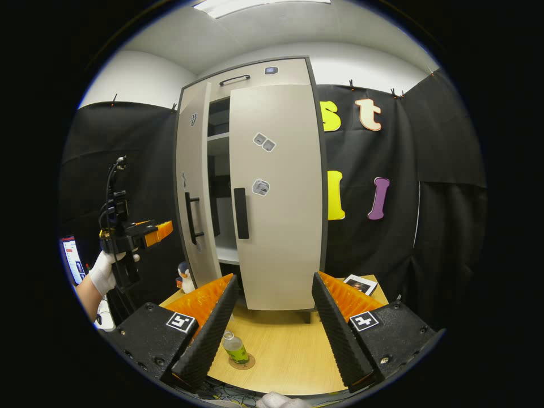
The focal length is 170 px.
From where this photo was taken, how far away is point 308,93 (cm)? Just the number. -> 39.5
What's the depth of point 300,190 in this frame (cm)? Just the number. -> 45.3
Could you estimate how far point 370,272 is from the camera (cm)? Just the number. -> 97.5
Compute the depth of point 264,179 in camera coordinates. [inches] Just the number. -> 18.4
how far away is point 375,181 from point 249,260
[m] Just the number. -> 0.889
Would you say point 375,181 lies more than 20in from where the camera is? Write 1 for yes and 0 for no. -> 1
